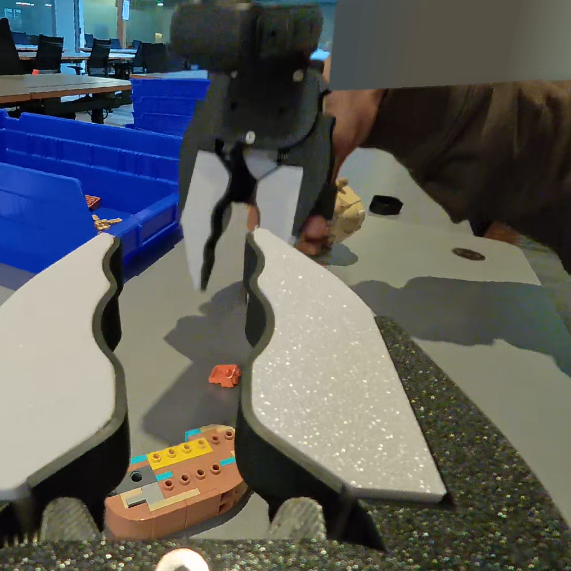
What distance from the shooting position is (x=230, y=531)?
211mm

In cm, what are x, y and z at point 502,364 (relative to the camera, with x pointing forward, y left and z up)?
(38.9, -15.3, -5.9)

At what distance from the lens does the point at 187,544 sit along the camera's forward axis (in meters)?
0.052

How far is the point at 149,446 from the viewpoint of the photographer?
0.240 m

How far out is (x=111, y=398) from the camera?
0.236 feet

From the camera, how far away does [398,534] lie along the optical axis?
0.063 metres

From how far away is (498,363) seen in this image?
38.8 centimetres

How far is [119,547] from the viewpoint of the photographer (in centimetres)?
5.1

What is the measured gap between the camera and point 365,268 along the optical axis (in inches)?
19.93

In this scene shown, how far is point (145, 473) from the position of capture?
205mm

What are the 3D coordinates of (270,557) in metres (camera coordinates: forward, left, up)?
(0.054, 0.003, -0.031)

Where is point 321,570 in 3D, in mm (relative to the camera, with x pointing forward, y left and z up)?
(54, -3, -32)
